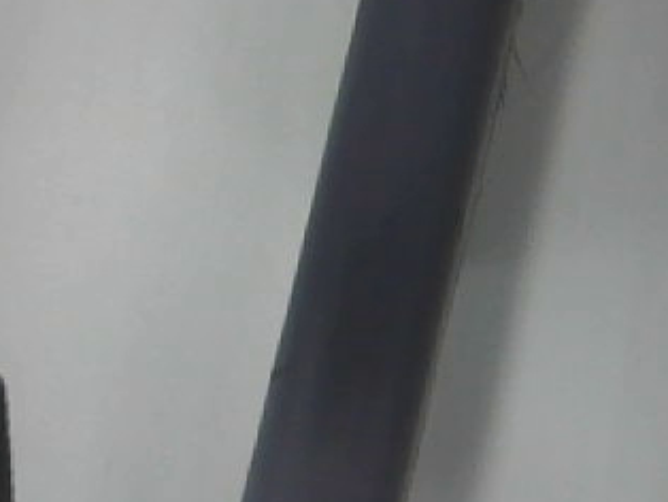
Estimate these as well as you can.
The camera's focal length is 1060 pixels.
Prompt: What distance separates the point at column 294, row 1 from the camera? (in millimetres)
Response: ~287 mm

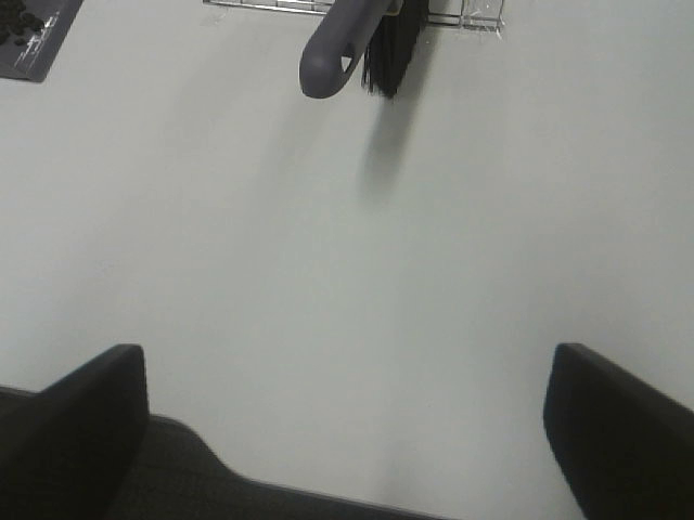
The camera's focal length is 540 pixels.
Prompt: What distance separates the point at column 360, row 207 from the camera? (in millimetres)
Response: ~413 mm

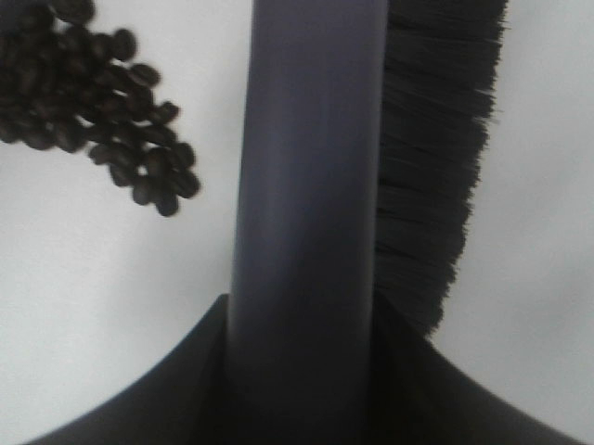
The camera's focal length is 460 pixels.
Prompt: What distance separates the point at column 202, row 125 from the camera? (in millimetres)
Response: ~141 mm

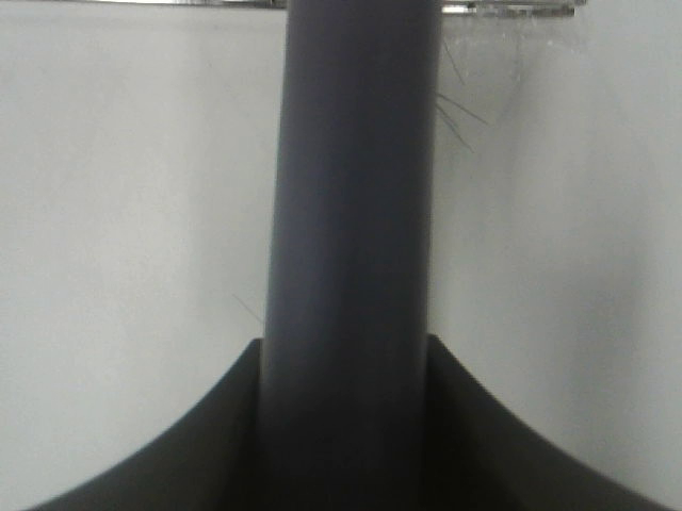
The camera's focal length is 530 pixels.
Prompt: What distance separates the point at column 606, row 265 from the camera? (in millimetres)
Response: ~213 mm

